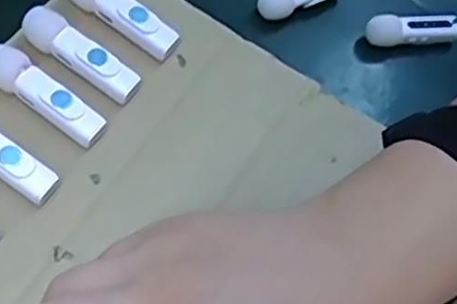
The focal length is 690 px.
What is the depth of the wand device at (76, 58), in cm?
33.8
